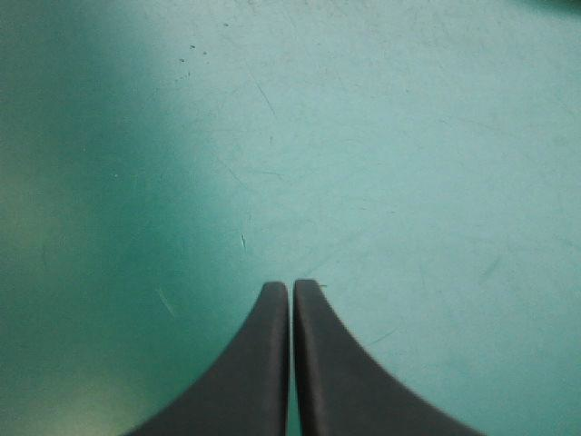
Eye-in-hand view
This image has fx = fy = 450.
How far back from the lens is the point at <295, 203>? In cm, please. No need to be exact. I'd estimate 28 centimeters.
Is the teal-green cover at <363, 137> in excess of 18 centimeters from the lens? yes
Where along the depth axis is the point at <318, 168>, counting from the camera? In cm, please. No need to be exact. The camera is 29 centimeters from the point at <318, 168>.
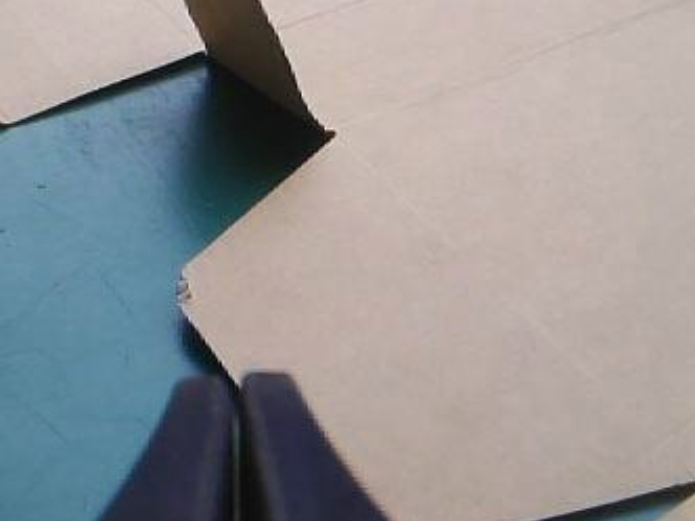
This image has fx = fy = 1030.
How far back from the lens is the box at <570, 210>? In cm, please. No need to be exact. I'd estimate 41 centimeters.
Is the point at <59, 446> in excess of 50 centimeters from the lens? no
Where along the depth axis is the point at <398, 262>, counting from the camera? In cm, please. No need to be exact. The camera is 39 centimeters from the point at <398, 262>.
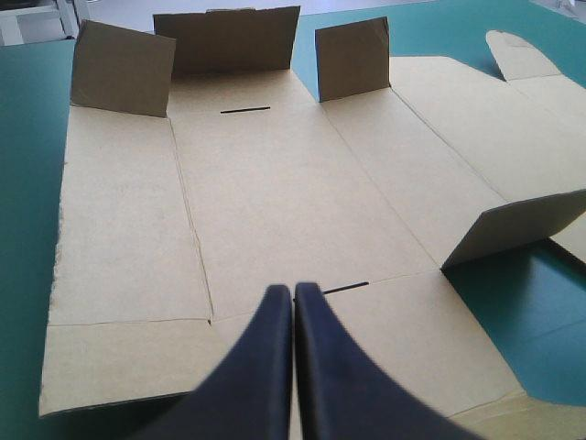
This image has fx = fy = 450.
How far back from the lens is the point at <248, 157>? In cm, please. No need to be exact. I'd estimate 47 centimeters.
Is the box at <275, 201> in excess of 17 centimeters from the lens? yes
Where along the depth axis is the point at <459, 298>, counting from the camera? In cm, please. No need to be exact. The camera is 34 centimeters from the point at <459, 298>.
